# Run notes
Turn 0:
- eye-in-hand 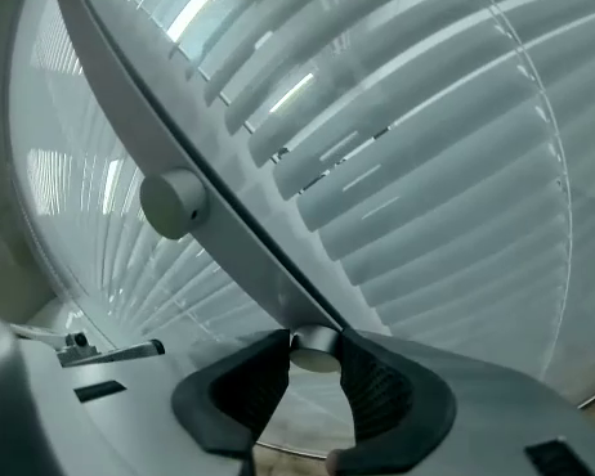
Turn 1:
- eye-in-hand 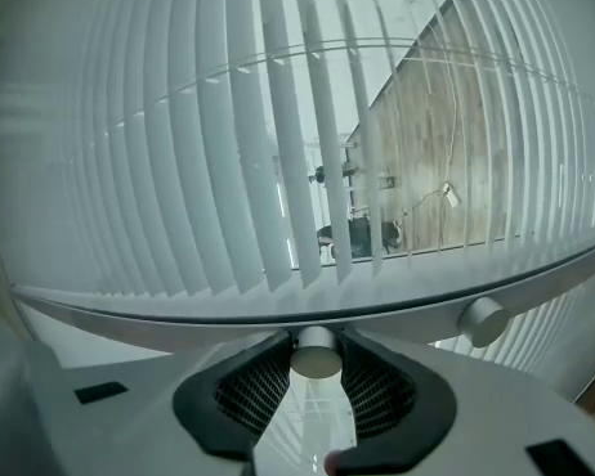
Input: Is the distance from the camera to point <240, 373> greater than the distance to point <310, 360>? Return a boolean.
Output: False
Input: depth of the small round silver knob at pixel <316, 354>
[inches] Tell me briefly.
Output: About 4.0in from the camera.
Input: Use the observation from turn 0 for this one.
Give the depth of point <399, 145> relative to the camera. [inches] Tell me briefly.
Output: Maybe 3.2in.
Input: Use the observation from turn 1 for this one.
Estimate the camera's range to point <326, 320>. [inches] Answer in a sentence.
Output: It's 4.3in away.
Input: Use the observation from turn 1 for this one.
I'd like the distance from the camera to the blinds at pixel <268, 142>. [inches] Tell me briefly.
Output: Roughly 4.4in from the viewpoint.
